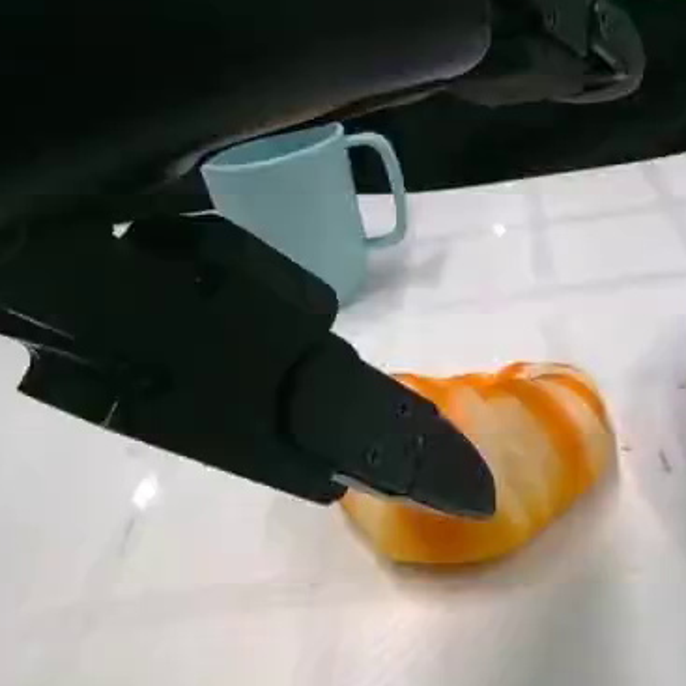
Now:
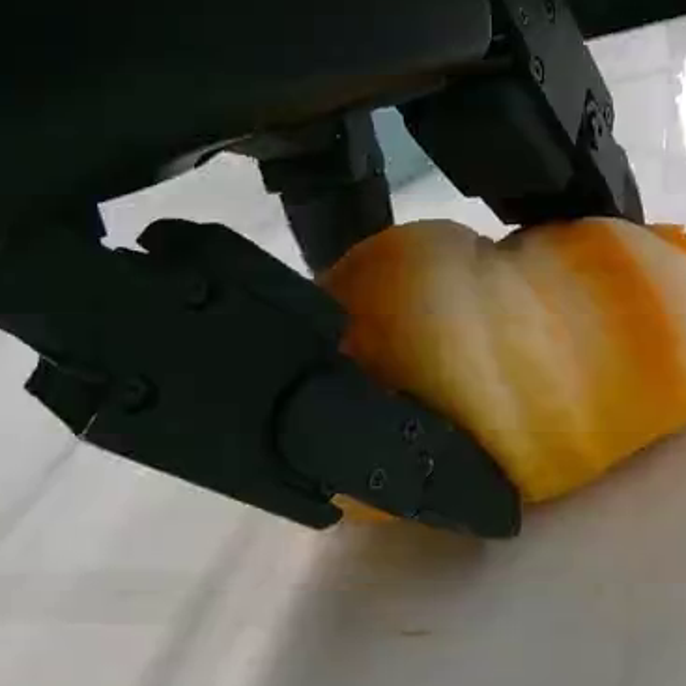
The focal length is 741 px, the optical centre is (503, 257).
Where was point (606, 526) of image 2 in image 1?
[544, 527]
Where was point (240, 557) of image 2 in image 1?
[317, 567]
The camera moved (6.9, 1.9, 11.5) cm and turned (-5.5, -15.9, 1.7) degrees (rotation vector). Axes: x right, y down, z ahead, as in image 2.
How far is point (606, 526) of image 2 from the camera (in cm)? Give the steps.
Match in image 1: (544, 527)
Lens distortion: small
With the camera's turn undone = (544, 527) rotated by (5.5, 15.9, -1.7) degrees = (762, 457)
Disparity in x = 762 - 606 = 156 px
Pixels from centre = 762 - 503 = 259 px
Depth = (focal length · move right - pixels from centre · move ahead) / disparity = (741 · 6.9 - 259 · 11.5) / 156 = (5112.9 - 2978.5) / 156 = 2134.4 / 156 = 13.7 cm
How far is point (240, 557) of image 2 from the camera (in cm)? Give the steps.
Match in image 1: (317, 567)
Lens distortion: small
With the camera's turn undone = (317, 567) rotated by (5.5, 15.9, -1.7) degrees = (537, 481)
Disparity in x = 537 - 240 = 297 px
Pixels from centre = 537 - 503 = 34 px
Depth = (focal length · move right - pixels from centre · move ahead) / disparity = (741 · 6.9 - 34 · 11.5) / 297 = (5112.9 - 391) / 297 = 4721.9 / 297 = 15.9 cm
